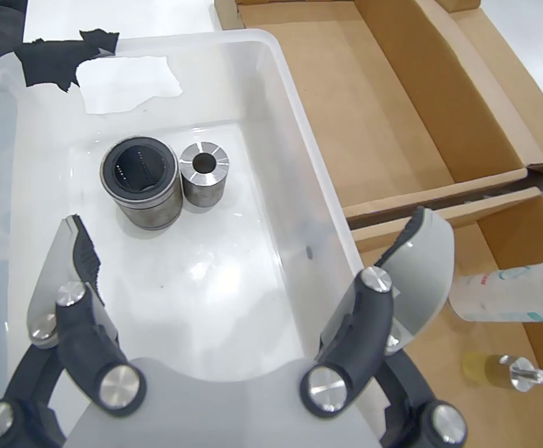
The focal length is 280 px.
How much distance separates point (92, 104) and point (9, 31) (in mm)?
330

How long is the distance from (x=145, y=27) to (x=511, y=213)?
0.438 meters

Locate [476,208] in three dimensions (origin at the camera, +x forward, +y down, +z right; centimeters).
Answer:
(22.6, -1.2, 15.7)

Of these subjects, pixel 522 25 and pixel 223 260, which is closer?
pixel 223 260

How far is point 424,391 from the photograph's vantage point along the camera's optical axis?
0.273 ft

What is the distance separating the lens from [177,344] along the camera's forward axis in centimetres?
21.4

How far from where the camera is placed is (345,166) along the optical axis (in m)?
0.292

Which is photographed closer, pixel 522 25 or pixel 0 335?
pixel 0 335

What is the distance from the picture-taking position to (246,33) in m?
0.188

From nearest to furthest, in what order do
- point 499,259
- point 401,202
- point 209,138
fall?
point 401,202 → point 209,138 → point 499,259

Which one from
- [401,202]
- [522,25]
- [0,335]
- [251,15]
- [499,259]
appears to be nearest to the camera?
[0,335]

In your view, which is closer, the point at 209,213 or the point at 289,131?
the point at 289,131

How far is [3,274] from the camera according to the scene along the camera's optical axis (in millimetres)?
125

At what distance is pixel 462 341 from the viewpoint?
266 millimetres

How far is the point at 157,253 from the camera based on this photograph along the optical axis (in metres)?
0.227

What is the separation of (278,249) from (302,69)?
21.9 cm

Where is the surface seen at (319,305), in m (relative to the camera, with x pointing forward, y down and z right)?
(0.201, 0.057, 0.031)

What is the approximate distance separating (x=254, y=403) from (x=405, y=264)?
0.064 meters

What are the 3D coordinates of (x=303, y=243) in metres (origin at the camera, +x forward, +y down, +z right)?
(0.207, 0.014, 0.021)

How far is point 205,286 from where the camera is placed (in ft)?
0.756

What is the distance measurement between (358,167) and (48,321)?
282 mm

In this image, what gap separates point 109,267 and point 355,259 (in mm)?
187

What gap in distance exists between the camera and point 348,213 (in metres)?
0.202
